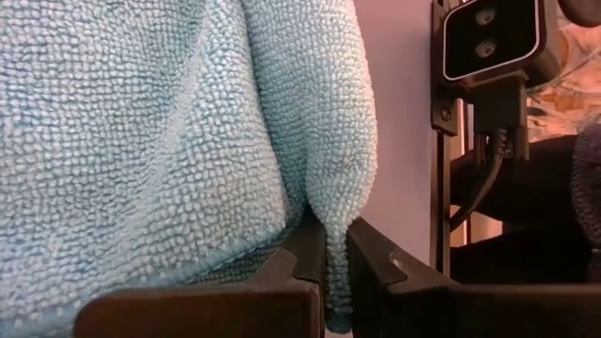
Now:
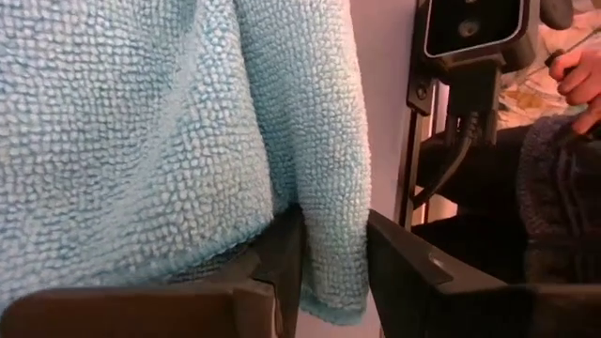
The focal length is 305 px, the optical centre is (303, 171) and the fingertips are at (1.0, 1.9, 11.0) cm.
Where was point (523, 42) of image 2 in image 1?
[544, 56]
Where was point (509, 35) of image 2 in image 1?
[528, 52]
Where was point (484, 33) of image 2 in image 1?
[501, 52]
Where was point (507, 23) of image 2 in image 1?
[524, 41]
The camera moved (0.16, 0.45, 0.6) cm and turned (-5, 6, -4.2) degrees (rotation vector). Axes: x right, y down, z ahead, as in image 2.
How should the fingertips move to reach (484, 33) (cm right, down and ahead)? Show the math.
Same point in image 1: (501, 52)
Lens distortion: small, but the shift is too small to rely on once the turn is undone
Depth ≈ 15.7 cm
Right of the camera = (x - centre x) * depth / focal length = (484 - 303) * 15.7 / 305 = 9.3 cm
Down from the camera = (y - centre y) * depth / focal length = (33 - 171) * 15.7 / 305 = -7.1 cm
From the fingertips = (right, down, depth) - fingertips = (9.3, -7.1, 15.7) - (1.0, 1.9, 11.0) = (8.3, -9.0, 4.7) cm
Between the fingers? no
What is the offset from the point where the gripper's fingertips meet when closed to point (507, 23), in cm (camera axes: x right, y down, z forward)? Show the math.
Same point in image 1: (524, 41)
Lens distortion: too large to triangulate
Depth ≈ 15.1 cm
Right of the camera ≈ 10.3 cm
Down from the camera ≈ -7.5 cm
From the fingertips = (right, down, depth) - fingertips = (10.3, -7.5, 15.1) - (1.0, 1.9, 11.0) = (9.3, -9.4, 4.1) cm
Between the fingers? no
